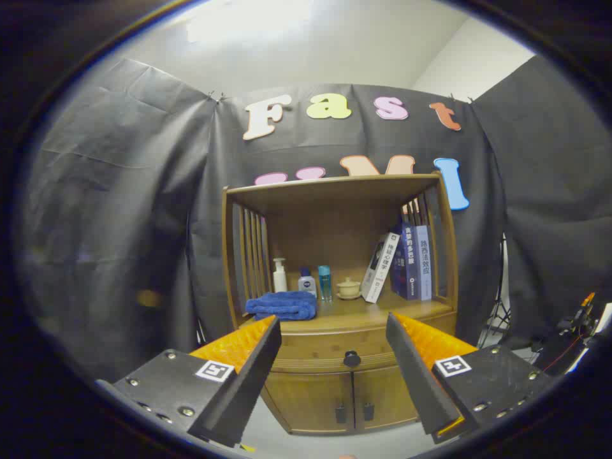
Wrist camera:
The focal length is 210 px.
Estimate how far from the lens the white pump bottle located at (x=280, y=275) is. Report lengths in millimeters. Around 723 millimeters
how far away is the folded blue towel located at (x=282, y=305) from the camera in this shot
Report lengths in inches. Around 19.5 inches
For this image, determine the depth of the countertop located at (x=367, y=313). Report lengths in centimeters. Around 49.6 centimeters
